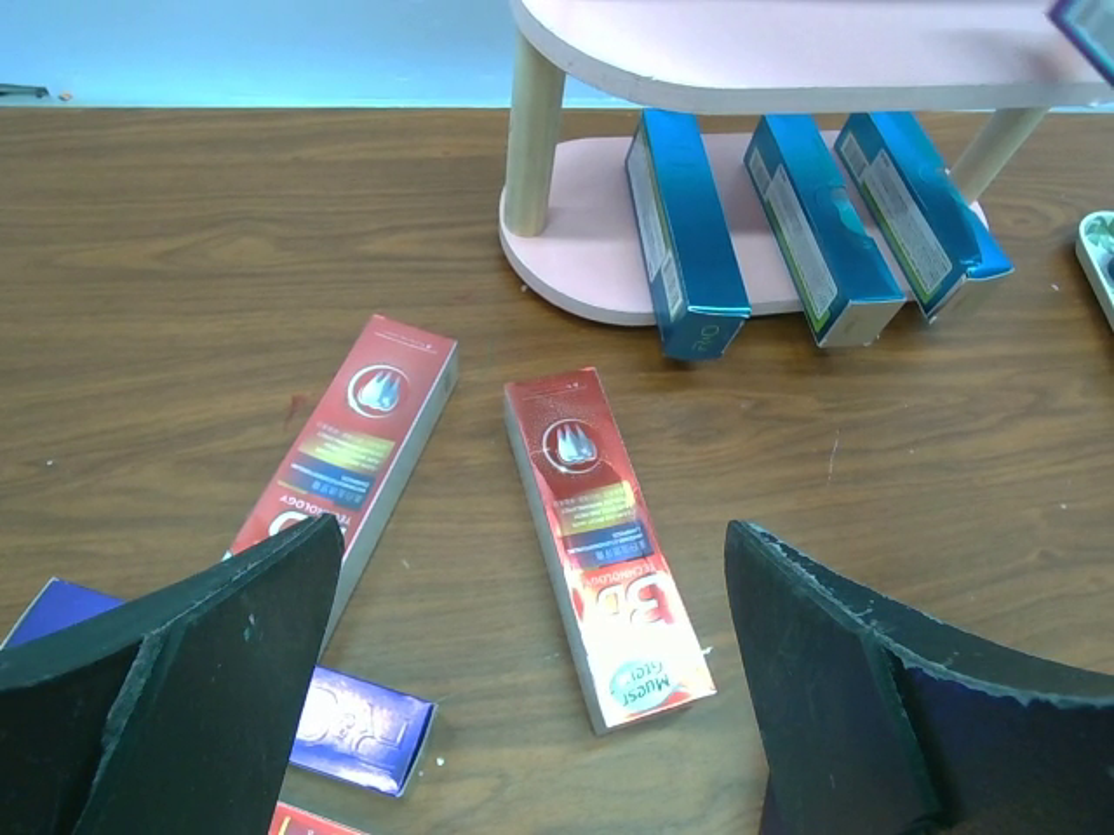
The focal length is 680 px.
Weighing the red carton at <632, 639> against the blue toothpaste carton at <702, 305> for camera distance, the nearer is the red carton.
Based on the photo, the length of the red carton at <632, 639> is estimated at 0.190m.
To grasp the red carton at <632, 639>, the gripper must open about 0.059m.
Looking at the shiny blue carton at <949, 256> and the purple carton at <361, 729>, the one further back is the shiny blue carton.
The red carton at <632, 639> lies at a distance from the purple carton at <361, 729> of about 0.131m.
